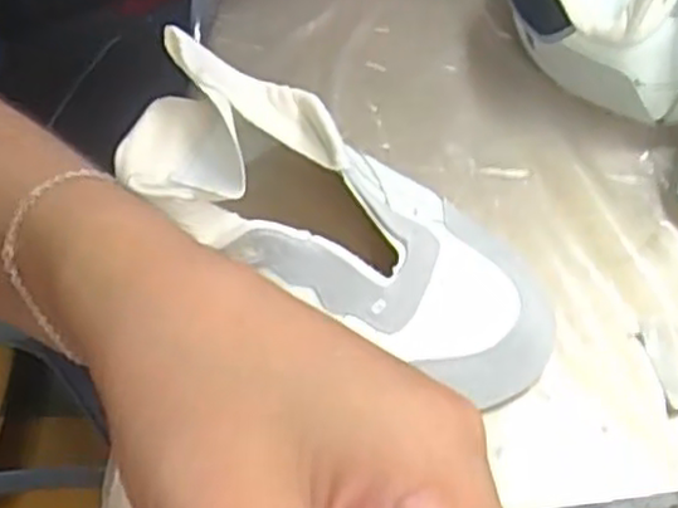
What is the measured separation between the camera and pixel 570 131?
1.780 feet

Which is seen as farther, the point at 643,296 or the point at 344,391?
the point at 643,296

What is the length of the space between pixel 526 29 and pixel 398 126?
0.10m

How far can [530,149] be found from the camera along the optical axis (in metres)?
0.53

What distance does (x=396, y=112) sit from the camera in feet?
1.86

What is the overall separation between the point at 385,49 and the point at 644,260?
230mm

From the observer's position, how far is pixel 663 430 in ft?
1.42

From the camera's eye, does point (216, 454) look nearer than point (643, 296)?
Yes

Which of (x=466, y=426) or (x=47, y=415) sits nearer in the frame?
(x=466, y=426)

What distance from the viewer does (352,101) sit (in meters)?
0.57

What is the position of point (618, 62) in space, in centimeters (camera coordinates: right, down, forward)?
(17.0, -11.7, 50.6)

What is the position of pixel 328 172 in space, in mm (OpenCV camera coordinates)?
(-5, -43, 447)

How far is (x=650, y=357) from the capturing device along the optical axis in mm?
455

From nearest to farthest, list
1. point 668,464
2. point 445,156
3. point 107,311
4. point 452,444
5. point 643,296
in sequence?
point 452,444, point 107,311, point 668,464, point 643,296, point 445,156

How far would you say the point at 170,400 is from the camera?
16.9 cm

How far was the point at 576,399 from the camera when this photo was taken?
1.453 feet

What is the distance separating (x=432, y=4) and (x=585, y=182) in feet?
0.63

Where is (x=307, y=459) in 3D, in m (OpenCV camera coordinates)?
(-0.006, 0.038, 0.161)

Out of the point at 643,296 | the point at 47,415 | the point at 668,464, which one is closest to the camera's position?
the point at 668,464

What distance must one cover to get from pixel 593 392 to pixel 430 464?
12.31 inches

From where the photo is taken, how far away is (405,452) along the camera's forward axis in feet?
0.52

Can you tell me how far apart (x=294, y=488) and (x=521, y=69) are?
471 mm

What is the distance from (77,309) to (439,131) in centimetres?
38.4
